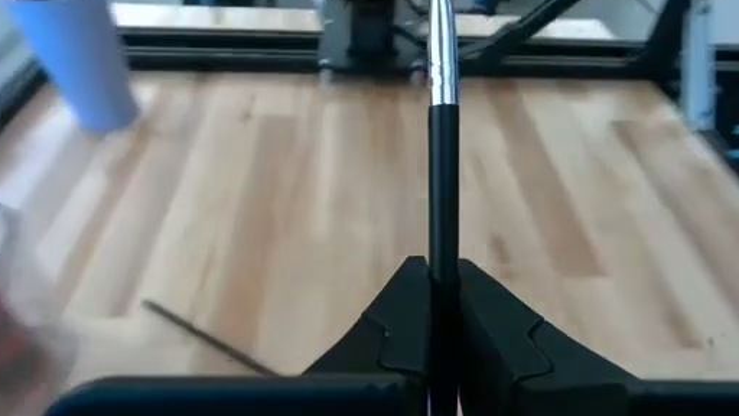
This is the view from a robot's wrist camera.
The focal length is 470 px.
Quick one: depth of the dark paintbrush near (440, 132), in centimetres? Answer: 9.0
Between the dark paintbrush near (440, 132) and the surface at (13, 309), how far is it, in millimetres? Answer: 283
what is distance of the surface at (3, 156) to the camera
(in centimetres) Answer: 44.6
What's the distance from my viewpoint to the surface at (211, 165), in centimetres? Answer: 44.7
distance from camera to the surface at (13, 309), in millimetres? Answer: 267
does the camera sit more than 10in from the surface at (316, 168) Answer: yes
